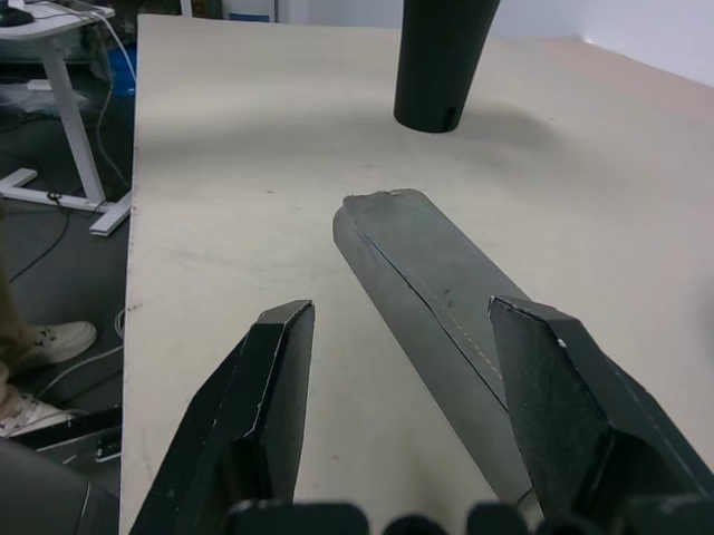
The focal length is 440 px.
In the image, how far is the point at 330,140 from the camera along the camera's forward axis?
0.337 metres

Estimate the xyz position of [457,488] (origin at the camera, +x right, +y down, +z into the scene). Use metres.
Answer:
(0.035, 0.072, 0.143)

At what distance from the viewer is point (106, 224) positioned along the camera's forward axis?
1454 mm

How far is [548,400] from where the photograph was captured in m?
0.075

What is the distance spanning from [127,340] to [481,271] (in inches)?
5.84

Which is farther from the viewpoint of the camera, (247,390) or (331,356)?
(331,356)

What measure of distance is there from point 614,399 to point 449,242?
141 mm

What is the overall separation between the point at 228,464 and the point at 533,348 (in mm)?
56

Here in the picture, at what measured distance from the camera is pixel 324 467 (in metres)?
0.143

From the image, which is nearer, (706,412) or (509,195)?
(706,412)

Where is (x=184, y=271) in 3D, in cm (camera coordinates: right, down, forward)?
(-8.0, 0.2, 21.0)

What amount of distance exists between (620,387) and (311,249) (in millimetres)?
182

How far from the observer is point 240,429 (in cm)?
6.1

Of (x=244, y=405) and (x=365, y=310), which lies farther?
(x=365, y=310)

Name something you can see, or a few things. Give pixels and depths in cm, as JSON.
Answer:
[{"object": "cup", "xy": [442, 60], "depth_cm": 33.4}]

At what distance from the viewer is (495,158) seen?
344 mm

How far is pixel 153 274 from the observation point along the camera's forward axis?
20.6 cm

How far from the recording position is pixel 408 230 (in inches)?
8.06
